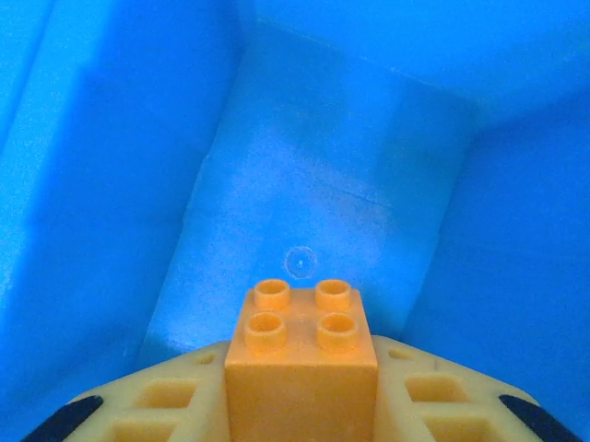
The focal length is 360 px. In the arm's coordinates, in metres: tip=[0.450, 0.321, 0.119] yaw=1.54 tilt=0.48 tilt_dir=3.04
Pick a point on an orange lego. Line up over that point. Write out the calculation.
Orange lego: pixel (303, 322)
Going straight down, the gripper lands at: (300, 357)
Error right in the picture ≈ 0.001 m
Error up in the picture ≈ 0.011 m
Picture right, in the arm's axes = (cos(yaw), sin(yaw)) = (cos(1.54), sin(1.54)) = (0.031, 1.000)
Picture up, in the arm's axes = (-sin(yaw), cos(yaw)) = (-1.000, 0.031)
Move = error right × picture right + error up × picture up = 0.001 × (0.031, 1.000) + 0.011 × (-1.000, 0.031) = (-0.011, 0.001) m
Goal = tip + move = (0.450, 0.321) + (-0.011, 0.001) = (0.439, 0.322) m
Distance to move = √((-0.011)² + 0.001²) = 0.011 m
Already lined up (within 0.02 m)? 0.011 < 0.02, so yes
